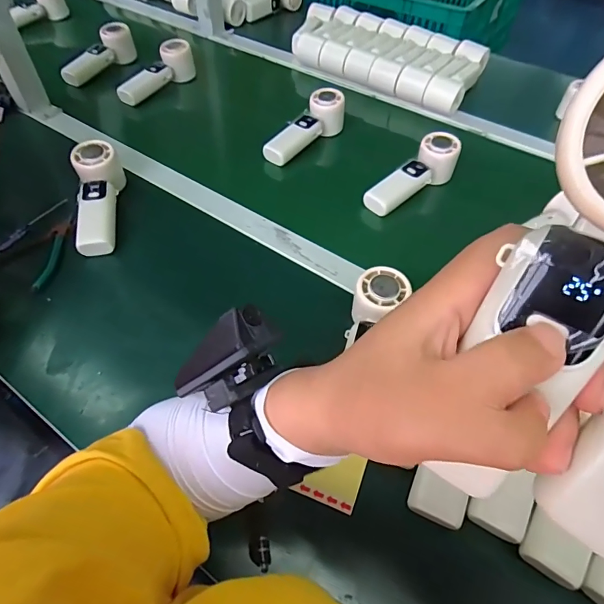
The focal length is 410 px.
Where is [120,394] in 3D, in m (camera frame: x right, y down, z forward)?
(-0.180, 0.092, 0.408)

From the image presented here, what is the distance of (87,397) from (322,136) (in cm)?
51.9

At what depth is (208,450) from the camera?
0.812ft

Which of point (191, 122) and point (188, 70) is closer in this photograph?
point (188, 70)

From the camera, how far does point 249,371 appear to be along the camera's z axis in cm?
21.4

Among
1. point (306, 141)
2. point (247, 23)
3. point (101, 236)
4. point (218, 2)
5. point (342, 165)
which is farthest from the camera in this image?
point (247, 23)

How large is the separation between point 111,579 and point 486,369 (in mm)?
191

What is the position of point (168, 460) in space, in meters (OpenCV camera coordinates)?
(-0.085, 0.101, 0.262)

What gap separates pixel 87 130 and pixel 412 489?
73.8 cm

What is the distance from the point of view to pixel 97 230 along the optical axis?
50.5cm

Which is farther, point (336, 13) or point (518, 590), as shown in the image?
point (336, 13)

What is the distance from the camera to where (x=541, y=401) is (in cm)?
13.4

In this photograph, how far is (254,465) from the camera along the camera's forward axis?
21.5cm

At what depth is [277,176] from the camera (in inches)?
25.83

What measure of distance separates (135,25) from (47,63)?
0.809 feet

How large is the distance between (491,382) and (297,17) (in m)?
1.16

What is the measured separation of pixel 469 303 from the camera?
0.506 feet

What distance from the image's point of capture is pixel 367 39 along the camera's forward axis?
32.38 inches

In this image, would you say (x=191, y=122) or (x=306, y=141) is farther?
(x=191, y=122)

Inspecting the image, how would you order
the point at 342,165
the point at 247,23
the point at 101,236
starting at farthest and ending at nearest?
the point at 247,23 → the point at 342,165 → the point at 101,236

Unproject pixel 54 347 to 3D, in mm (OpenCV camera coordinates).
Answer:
(-255, 47, 425)

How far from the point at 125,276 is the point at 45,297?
3.41 inches

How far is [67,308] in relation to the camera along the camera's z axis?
463mm
